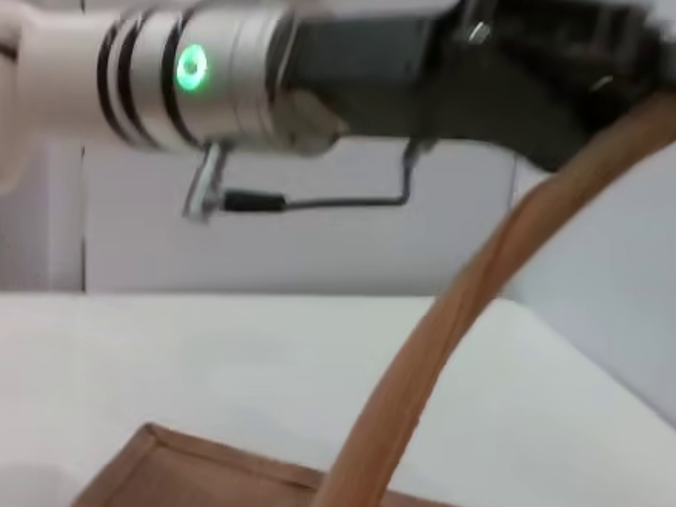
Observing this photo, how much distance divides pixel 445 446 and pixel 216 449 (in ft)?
0.48

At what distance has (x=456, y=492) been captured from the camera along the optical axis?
0.52 m

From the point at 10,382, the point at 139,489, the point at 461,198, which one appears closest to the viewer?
the point at 139,489

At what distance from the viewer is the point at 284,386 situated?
61.4 cm

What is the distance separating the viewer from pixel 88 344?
64.9 cm

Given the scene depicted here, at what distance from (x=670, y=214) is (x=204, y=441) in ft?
1.19

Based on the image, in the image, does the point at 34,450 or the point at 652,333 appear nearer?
the point at 34,450

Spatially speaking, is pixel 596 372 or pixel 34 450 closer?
pixel 34 450

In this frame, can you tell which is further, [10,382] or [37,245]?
[37,245]

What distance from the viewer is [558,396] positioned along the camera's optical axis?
66.7cm

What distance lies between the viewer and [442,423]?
0.61m

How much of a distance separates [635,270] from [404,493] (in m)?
0.29

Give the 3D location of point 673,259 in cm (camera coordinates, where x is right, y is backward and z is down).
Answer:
(23.3, -65.6, 0.5)

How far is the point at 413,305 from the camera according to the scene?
2.643 ft

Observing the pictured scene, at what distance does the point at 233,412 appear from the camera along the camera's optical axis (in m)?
0.57

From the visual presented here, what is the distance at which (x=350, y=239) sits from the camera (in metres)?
0.83

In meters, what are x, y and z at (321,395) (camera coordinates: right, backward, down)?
(-0.011, -0.607, 0.093)

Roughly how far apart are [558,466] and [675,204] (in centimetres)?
21.1

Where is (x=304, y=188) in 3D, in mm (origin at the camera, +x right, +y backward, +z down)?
(-29, -803, -56)

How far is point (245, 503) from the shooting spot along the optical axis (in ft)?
1.56

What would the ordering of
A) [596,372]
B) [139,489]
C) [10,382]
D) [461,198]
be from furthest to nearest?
[461,198] → [596,372] → [10,382] → [139,489]

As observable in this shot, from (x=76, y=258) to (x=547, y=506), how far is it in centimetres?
42.6

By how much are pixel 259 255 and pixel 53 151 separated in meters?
0.19
